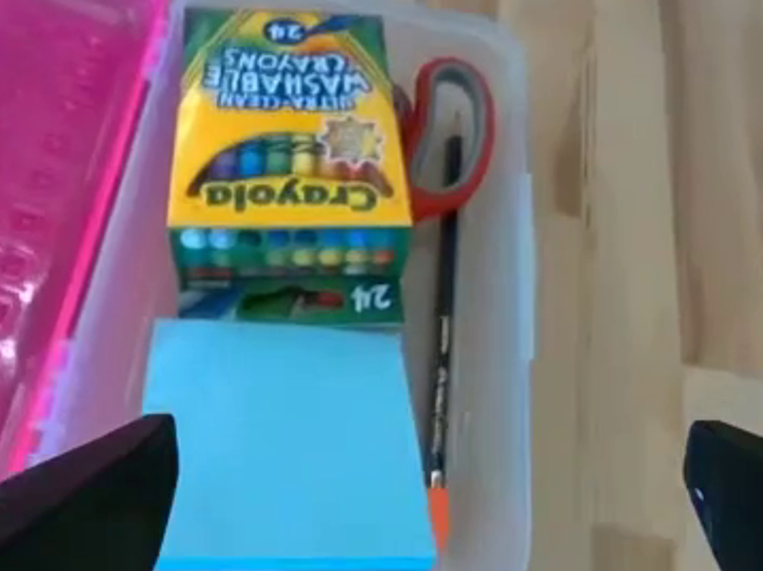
Seen from the camera, which is farther off, the light blue square notepad at [279, 444] or the orange pencil at [438, 378]?
(A) the orange pencil (B) the light blue square notepad

A

What does the yellow-green crayon box at [290, 158] measure across?
(A) 7 centimeters (B) 14 centimeters

A

